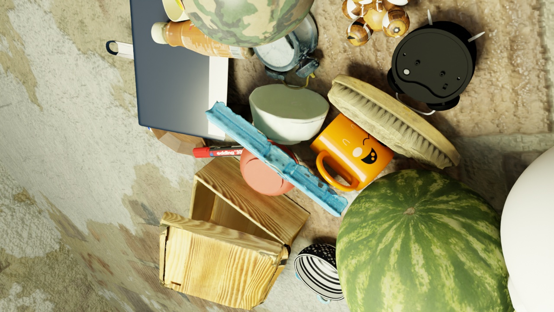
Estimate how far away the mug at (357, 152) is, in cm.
57.0
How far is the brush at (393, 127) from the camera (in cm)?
52.4
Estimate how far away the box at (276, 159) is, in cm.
61.4
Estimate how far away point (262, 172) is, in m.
0.722
